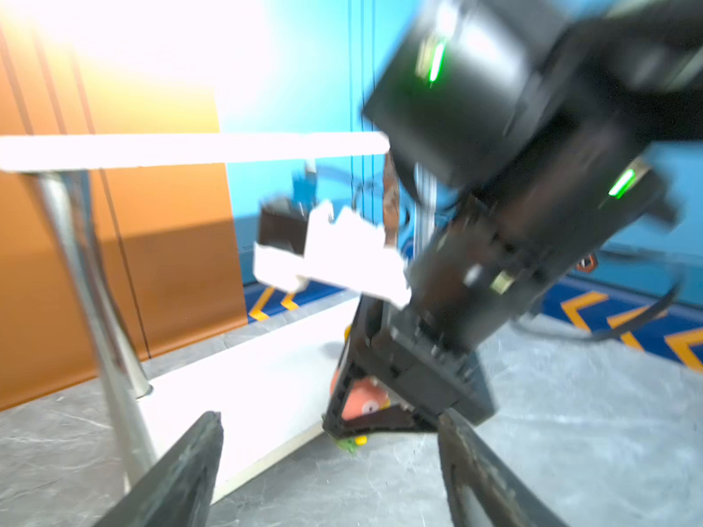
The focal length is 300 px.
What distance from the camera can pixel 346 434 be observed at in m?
0.194

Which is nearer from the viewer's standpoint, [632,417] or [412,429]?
[412,429]

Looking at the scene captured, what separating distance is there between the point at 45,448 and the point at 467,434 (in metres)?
0.555

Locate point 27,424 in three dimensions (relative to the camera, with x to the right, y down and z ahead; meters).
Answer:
(-0.473, 0.220, 0.399)

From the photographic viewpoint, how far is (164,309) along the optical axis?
566mm

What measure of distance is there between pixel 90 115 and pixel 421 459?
66.3 centimetres

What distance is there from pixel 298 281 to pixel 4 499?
0.463 meters

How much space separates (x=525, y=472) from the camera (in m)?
0.361

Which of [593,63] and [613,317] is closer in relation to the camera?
[593,63]

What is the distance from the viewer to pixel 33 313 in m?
0.443

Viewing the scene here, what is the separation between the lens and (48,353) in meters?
0.468

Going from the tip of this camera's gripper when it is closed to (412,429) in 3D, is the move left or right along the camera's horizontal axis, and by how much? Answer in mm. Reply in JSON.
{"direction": "right", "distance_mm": 40}

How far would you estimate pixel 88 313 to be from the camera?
0.180 metres

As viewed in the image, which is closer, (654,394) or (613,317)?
(654,394)

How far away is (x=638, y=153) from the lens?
0.118 m

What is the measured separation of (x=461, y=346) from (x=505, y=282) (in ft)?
0.125

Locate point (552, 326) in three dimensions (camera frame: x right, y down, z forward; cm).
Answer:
(40.8, 12.1, 64.0)

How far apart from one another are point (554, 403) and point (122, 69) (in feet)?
2.670

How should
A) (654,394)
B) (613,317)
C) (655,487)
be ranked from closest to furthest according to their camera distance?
(655,487)
(654,394)
(613,317)

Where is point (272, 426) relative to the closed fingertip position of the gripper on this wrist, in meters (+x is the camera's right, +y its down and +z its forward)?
(-0.082, 0.122, 0.234)

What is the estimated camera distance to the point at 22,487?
323 millimetres

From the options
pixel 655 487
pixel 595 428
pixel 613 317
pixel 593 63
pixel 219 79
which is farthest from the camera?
pixel 613 317

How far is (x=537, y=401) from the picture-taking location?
45.9cm

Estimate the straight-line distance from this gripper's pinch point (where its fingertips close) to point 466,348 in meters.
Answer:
0.092

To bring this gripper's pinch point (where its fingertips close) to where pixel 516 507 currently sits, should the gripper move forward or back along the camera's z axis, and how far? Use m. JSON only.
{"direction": "back", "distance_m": 0.029}

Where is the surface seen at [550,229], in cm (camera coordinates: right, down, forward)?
(8.2, -1.4, 13.0)

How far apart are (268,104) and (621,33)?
623 millimetres
